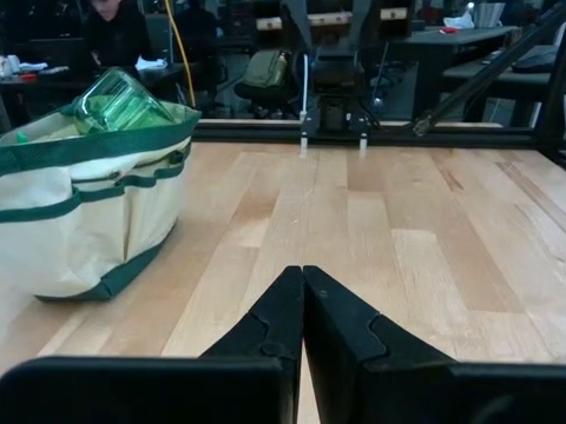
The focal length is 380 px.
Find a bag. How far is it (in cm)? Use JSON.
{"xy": [67, 200], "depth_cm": 28.4}
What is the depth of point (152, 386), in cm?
3.5
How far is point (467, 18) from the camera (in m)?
1.359
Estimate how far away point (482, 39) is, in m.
1.114
